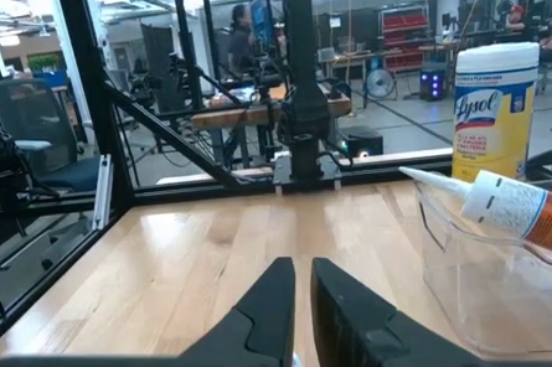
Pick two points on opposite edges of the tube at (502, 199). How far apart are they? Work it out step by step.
Actual span ≈ 4.2 cm
Opposite edges: (493, 226), (509, 179)
Span in pixels = sqrt((509 - 493)^2 + (226 - 179)^2) = 50 px
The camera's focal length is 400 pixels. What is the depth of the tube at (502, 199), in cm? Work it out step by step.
Distance = focal length * actual span / span in pixels = 400 * 4.2 / 50 = 33.6 cm
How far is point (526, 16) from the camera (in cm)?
418.6
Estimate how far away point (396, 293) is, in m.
0.41
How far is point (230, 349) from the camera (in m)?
0.06
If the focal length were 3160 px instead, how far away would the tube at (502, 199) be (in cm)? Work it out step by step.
Distance = focal length * actual span / span in pixels = 3160 * 4.2 / 50 = 265.4 cm
